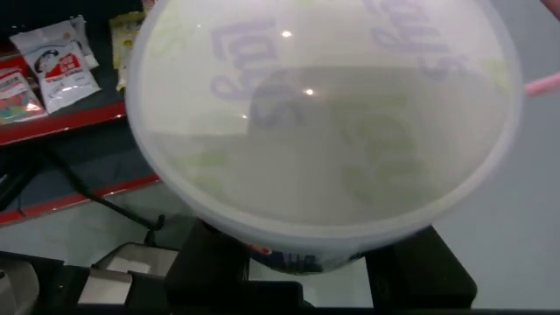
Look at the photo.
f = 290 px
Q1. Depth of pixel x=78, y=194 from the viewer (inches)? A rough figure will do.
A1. 43in.

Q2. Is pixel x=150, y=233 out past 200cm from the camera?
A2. No.

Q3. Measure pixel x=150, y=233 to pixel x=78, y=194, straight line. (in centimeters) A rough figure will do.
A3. 30cm.

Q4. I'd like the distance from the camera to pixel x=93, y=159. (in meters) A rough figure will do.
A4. 1.12m.

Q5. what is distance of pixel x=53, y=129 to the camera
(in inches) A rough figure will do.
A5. 30in.

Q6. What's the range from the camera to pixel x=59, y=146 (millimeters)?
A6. 1127mm.

